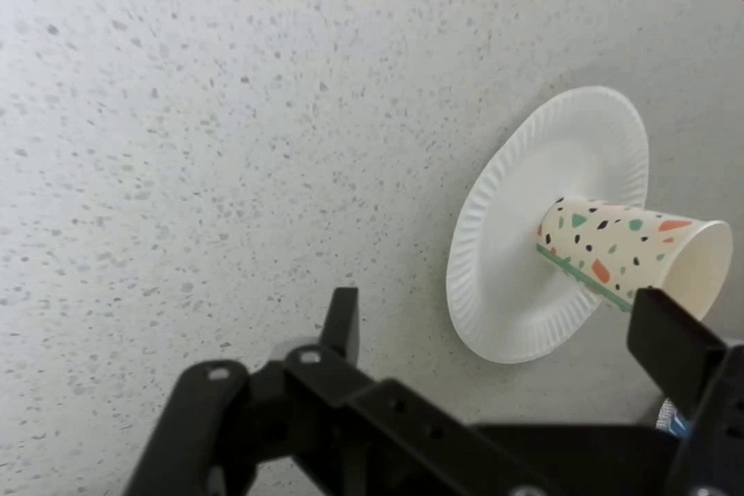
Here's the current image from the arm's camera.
width of the cup? Answer in centimetres.
Answer:
7.1 cm
Please compute the straight-line distance between the cup seen at (607, 248) and the white plate seen at (507, 269). Answer in centimetres.
Answer:
8.1 cm
Along the viewing direction, how far away is the white plate? Answer in centimetres.
Answer:
39.8 cm
